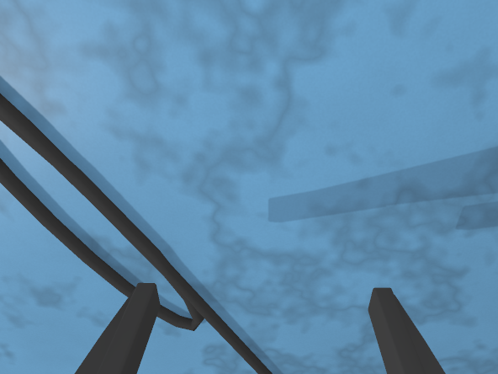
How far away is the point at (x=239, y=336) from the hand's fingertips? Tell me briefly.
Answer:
7.8 centimetres from the fingertips.
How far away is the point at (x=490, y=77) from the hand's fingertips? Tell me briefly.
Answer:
9.7 centimetres from the fingertips.
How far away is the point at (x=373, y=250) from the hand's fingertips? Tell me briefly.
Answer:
5.7 centimetres from the fingertips.
